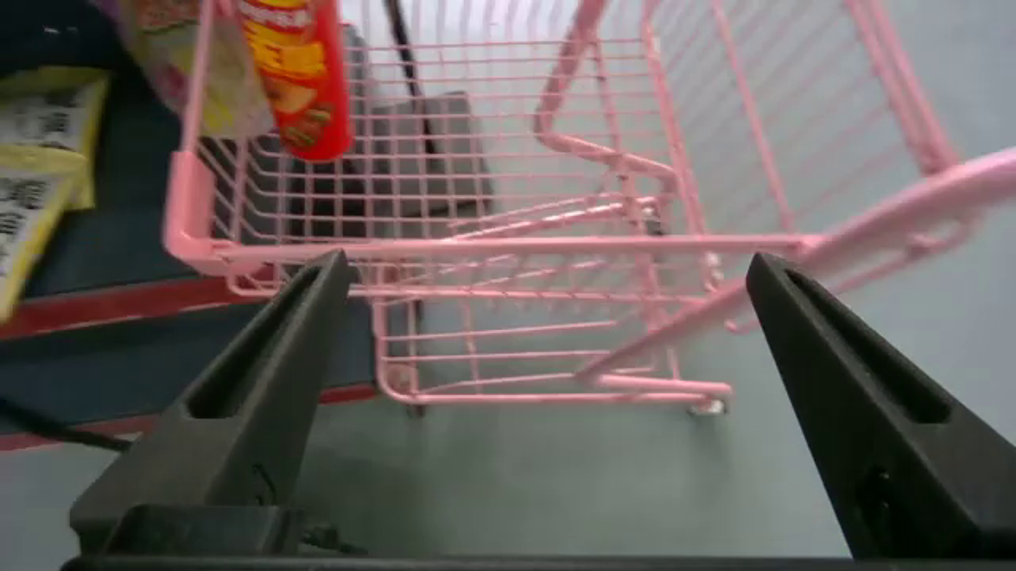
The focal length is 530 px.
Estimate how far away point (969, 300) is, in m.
1.06
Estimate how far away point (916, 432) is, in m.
0.07
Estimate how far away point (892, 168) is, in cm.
118.6
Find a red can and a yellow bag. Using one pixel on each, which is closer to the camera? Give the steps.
Red can: pixel (291, 26), depth: about 33.7 cm
Yellow bag: pixel (43, 173), depth: about 56.1 cm
Compare the depths: 33.7 < 56.1
Closer: red can
